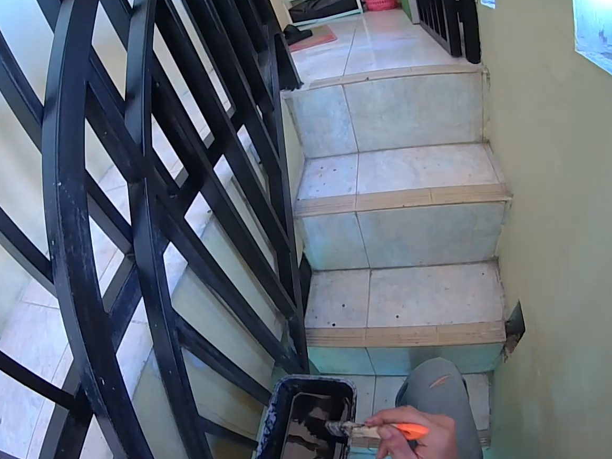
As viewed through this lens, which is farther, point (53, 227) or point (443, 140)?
point (443, 140)

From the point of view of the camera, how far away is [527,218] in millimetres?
616

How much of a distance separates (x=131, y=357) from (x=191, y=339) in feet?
0.310

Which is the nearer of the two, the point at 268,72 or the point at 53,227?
the point at 53,227

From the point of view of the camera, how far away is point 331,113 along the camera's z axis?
36.72 inches

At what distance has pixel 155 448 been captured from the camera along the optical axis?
34.3 centimetres

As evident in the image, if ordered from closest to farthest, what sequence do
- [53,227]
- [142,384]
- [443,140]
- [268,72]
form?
[53,227] → [142,384] → [268,72] → [443,140]

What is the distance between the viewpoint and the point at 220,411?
0.510m

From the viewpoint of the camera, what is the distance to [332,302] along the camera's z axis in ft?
3.242

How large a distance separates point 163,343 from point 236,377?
0.188m

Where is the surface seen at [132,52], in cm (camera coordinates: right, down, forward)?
(-23.1, -24.6, 34.6)

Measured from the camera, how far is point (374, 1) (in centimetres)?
183.5

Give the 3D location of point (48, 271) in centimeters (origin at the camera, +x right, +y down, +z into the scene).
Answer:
(-25.9, 3.6, 24.9)

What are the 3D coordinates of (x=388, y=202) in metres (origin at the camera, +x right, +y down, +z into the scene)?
(0.216, -0.073, 0.829)

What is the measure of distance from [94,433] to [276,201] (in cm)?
59.2

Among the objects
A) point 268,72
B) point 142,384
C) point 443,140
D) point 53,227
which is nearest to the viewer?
point 53,227

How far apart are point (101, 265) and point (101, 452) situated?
1.280 feet

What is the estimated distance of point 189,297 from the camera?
1.578 feet

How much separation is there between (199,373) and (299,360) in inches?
13.06

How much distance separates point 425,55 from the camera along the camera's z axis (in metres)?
0.887

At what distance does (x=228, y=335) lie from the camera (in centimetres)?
57.0

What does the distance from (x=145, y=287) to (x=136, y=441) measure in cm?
19.5

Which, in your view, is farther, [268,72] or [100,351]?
[268,72]
